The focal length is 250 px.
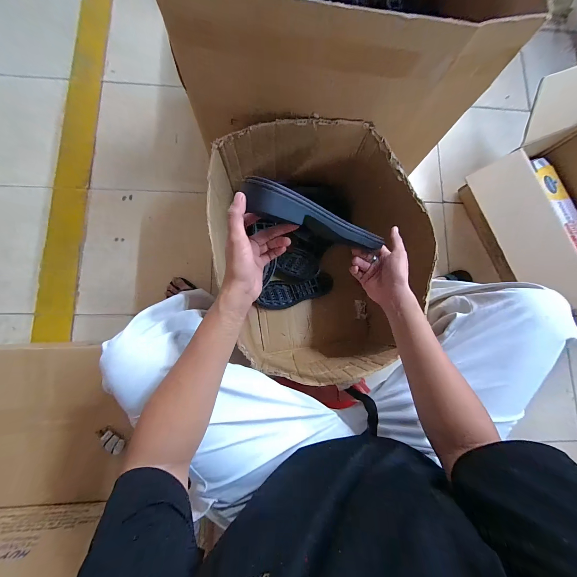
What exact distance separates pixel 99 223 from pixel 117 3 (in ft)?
2.360

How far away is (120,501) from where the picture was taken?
0.810 feet

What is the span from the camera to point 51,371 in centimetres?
53.5

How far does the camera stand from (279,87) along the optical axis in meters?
0.531

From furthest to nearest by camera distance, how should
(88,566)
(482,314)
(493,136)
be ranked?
(493,136) → (482,314) → (88,566)

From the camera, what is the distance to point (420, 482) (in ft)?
0.829

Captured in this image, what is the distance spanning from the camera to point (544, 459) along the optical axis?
0.261m

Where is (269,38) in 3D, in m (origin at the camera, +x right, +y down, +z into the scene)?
(-0.035, -0.459, 0.465)

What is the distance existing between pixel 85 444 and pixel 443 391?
0.703 m

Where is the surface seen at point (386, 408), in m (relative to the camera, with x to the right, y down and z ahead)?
(0.168, 0.206, 0.435)

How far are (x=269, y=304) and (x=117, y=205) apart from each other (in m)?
0.572

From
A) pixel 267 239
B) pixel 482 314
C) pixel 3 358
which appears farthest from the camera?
pixel 3 358

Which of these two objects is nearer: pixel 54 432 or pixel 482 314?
pixel 482 314

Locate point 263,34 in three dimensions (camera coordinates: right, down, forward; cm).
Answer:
(-4.5, -46.1, 45.9)

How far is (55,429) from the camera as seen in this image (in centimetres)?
52.1

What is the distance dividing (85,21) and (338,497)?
1.387m

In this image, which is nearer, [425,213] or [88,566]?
[88,566]

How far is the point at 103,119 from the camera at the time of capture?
0.806m

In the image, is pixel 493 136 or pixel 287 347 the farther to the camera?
pixel 493 136

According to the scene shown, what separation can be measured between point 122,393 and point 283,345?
513mm

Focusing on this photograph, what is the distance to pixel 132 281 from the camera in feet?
2.570

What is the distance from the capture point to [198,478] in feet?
1.150

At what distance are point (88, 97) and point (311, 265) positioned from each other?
2.888 ft
